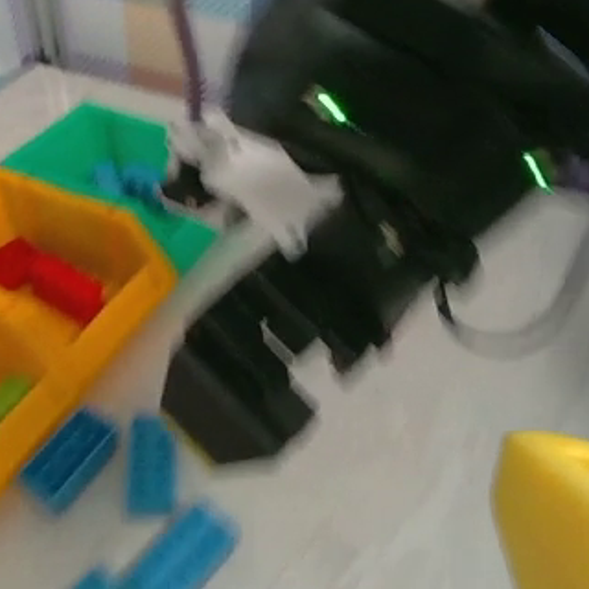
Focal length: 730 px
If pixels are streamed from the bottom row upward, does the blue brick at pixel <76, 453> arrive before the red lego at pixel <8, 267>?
yes

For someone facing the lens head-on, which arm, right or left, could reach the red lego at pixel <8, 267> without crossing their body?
right

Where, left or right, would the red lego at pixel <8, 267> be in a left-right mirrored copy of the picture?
right

